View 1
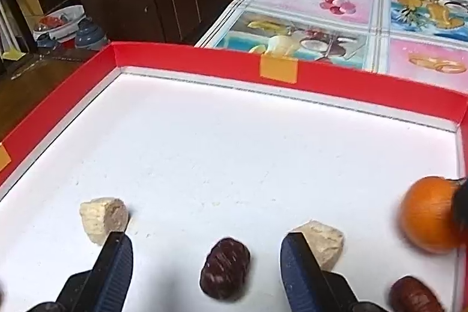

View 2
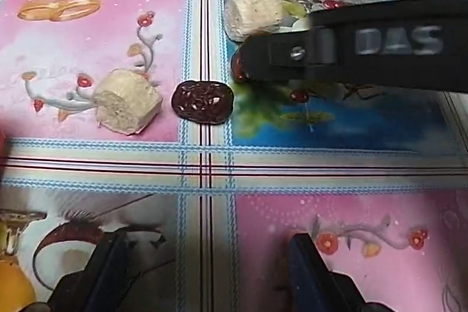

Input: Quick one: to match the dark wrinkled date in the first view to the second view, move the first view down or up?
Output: up
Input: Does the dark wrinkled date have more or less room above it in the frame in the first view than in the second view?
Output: more
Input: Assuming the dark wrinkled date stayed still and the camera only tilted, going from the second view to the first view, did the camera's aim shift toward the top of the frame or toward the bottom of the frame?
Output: toward the top of the frame
